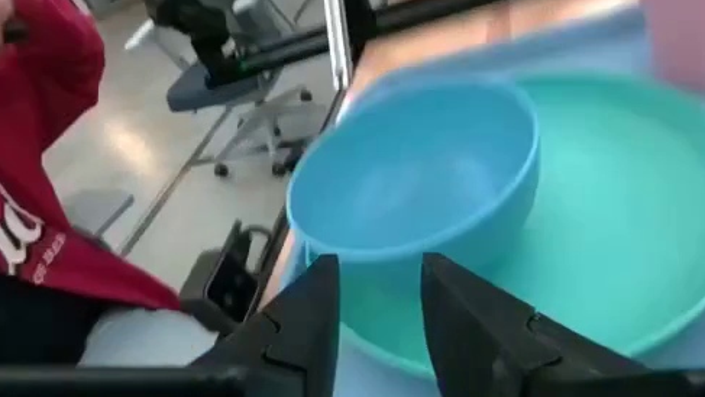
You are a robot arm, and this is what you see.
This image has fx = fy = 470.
Between pixel (413, 77) and pixel (452, 361), the more distant from the lens is pixel (413, 77).
The straight-line distance between pixel (592, 61) and pixel (413, 77) is 16.4 cm.
The photo places pixel (592, 61) at a depth of 40.7 cm.
The range from the camera to pixel (346, 87) is 56.3 cm.
Pixel (16, 286) appears at a camera distance of 60.5 cm.
The estimated distance from pixel (445, 184) to pixel (452, 361) is 24.4 cm.
Looking through the camera, pixel (445, 184) is about 32.2 cm away.
